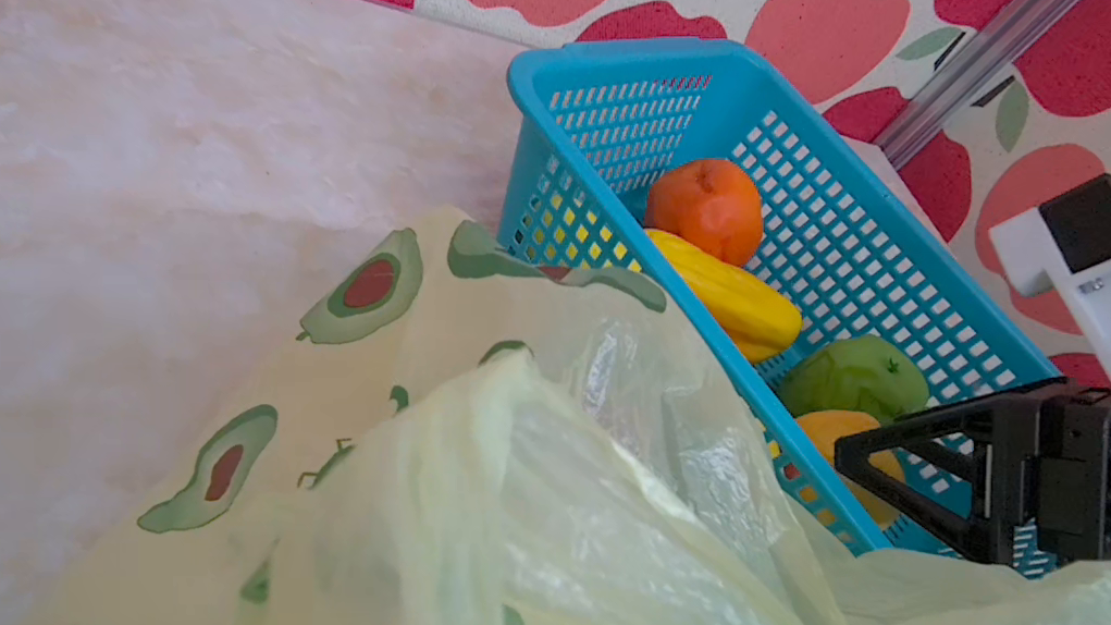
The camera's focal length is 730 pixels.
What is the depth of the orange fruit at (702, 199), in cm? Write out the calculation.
True size ≈ 6.6 cm
Opposite edges: (657, 179), (763, 228)
Size in pixels = √((763 - 657)² + (228 - 179)²) = 117 px
Depth = focal length × true size / size in pixels = 730 × 6.6 / 117 = 41.2 cm
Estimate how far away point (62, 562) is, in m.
0.249
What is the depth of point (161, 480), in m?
0.279
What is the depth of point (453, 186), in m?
0.456
